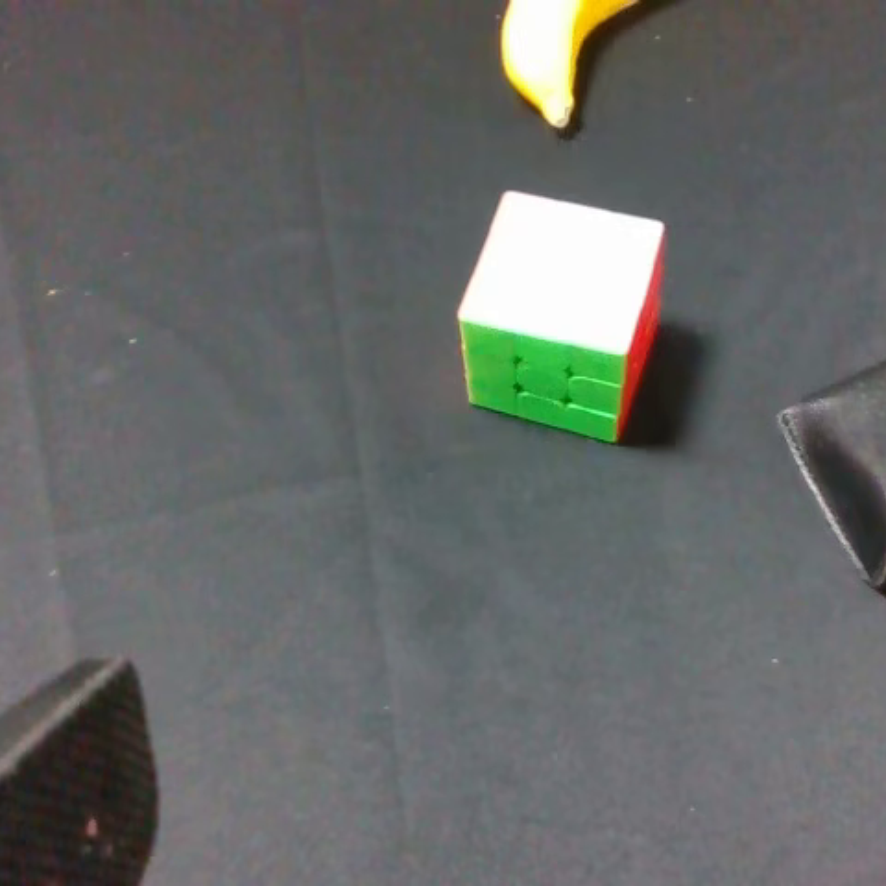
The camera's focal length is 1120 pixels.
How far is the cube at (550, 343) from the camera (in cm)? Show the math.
Physical size ≈ 7.5 cm
Endpoints: (530, 419), (588, 207)
Apparent size = √((588 − 530)² + (419 − 207)²) = 220 px
Depth = focal length × physical size / apparent size = 1120 × 7.5 / 220 = 38.2 cm
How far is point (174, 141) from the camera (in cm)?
47.0
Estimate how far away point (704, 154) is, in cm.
46.5
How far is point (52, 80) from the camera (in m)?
0.49
